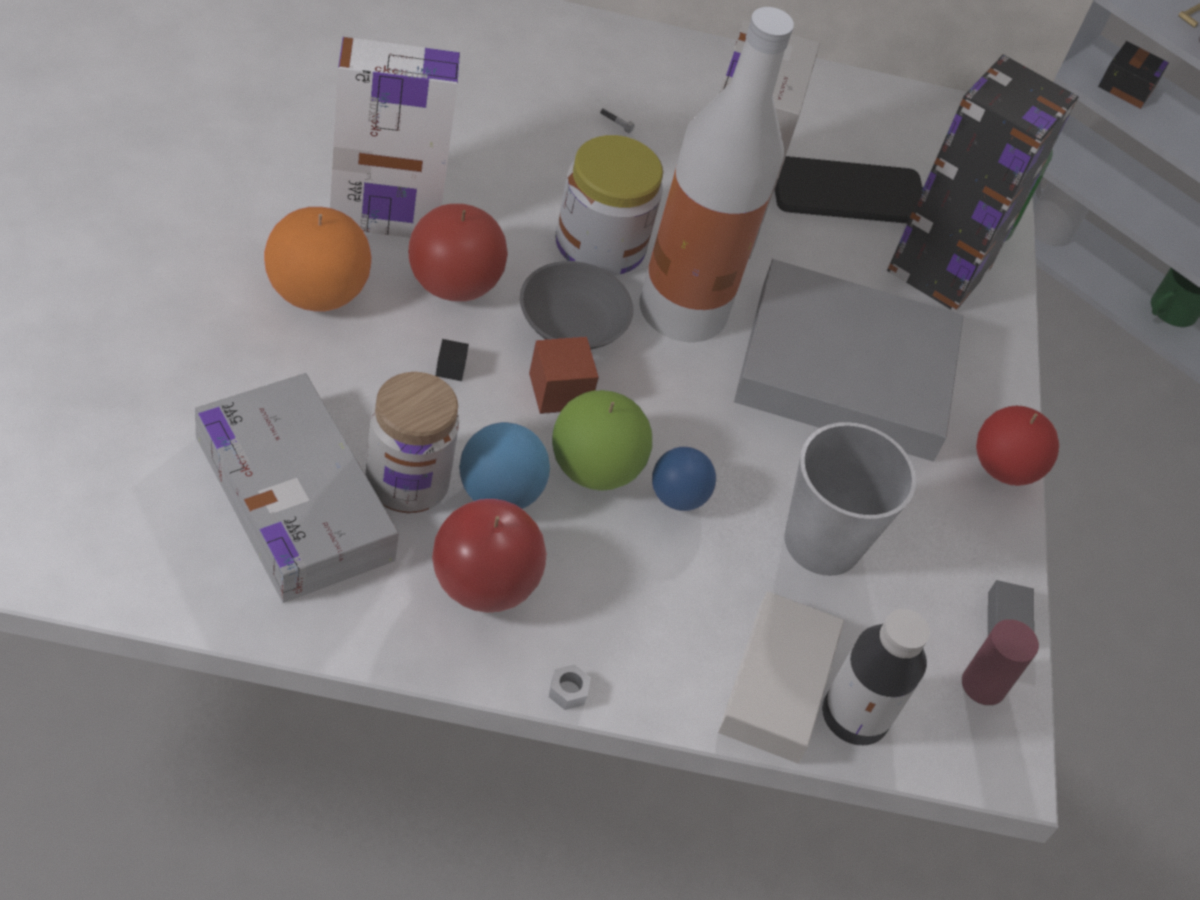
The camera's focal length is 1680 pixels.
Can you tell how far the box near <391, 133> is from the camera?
Approximately 1.31 meters.
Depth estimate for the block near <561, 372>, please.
Approximately 1.29 meters.
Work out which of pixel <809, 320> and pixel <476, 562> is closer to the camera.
Pixel <476, 562>.
